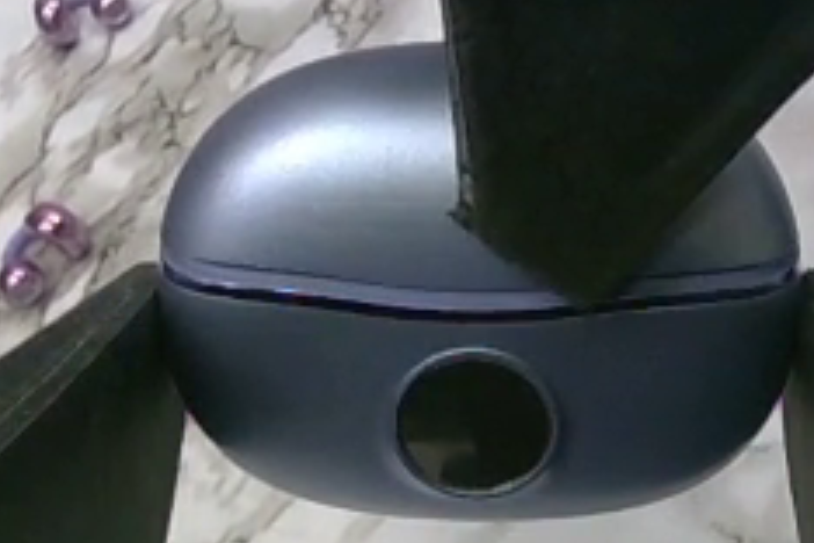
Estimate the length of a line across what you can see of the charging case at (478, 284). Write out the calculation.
True size ~ 6.1 cm
Endpoints: (162, 256), (796, 314)
Size in the image = sqrt((796 - 162)**2 + (314 - 256)**2) = 637 px
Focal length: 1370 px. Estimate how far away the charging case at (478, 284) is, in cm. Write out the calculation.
Distance = focal length * true size / size in the image = 1370 * 6.1 / 637 = 13.1 cm
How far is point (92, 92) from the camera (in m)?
0.42
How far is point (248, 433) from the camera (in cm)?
13.2
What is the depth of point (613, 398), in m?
0.13
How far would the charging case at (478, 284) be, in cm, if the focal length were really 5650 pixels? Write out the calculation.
Distance = focal length * true size / size in the image = 5650 * 6.1 / 637 = 54.1 cm
